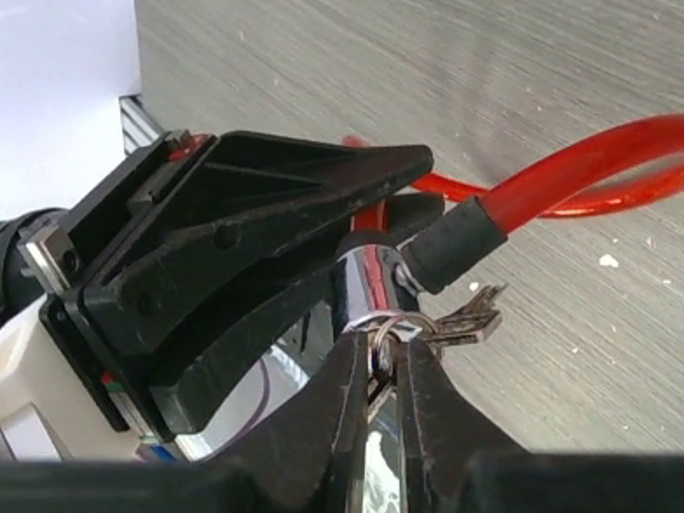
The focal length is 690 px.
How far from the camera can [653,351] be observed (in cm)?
33.3

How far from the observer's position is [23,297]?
232 millimetres

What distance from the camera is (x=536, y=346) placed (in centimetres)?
40.2

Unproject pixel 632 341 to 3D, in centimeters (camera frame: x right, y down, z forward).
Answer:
(15.0, 4.4, 34.3)

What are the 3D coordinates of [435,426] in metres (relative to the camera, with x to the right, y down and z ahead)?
(0.013, 0.023, 0.090)

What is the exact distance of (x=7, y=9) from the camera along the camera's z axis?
0.720 metres

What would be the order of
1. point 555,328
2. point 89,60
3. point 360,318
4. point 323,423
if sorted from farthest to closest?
point 89,60 → point 555,328 → point 360,318 → point 323,423

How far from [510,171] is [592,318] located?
0.092 metres

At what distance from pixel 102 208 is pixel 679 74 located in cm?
23.4

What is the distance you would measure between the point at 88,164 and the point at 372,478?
53.1 cm

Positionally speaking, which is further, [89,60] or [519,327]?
[89,60]

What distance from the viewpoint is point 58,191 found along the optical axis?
874mm

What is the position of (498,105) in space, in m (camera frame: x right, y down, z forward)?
(0.085, -0.082, 0.368)

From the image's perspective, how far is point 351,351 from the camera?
0.423ft

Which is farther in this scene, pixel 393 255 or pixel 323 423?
pixel 393 255

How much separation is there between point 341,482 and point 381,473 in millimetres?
558

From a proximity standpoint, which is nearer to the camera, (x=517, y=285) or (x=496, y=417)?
(x=517, y=285)

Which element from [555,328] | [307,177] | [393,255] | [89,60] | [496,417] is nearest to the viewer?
[393,255]

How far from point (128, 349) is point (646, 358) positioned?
0.260 metres

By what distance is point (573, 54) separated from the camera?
1.051 feet

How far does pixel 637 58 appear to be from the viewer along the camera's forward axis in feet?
0.964

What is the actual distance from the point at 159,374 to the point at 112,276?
34mm

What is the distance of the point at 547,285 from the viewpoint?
380 mm
